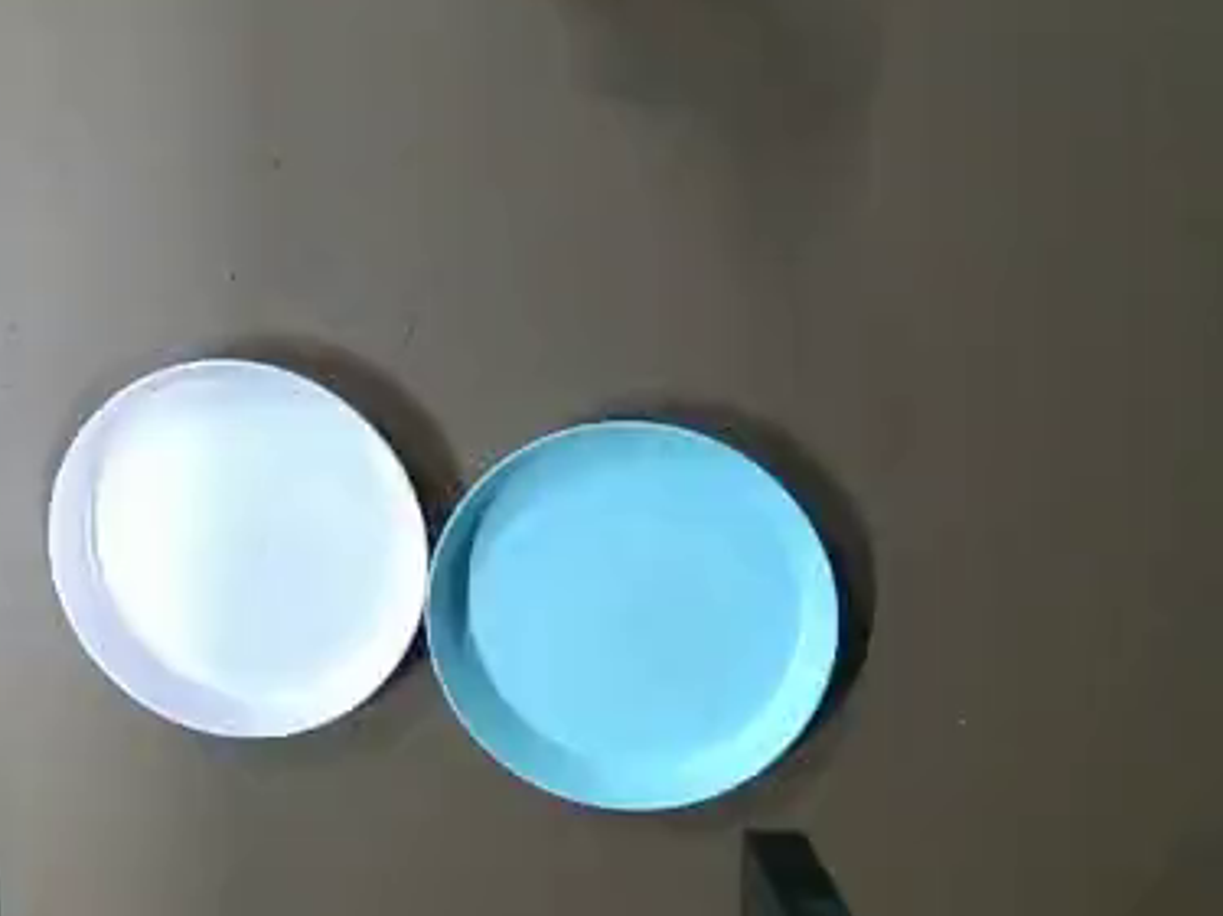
Input: Camera-to-white plate located at (239, 546) range? Use cm.
Output: Depth: 60.4 cm.
Input: The white plate located at (239, 546) — how wide is it in reality? Use cm.
Output: 18.6 cm wide.
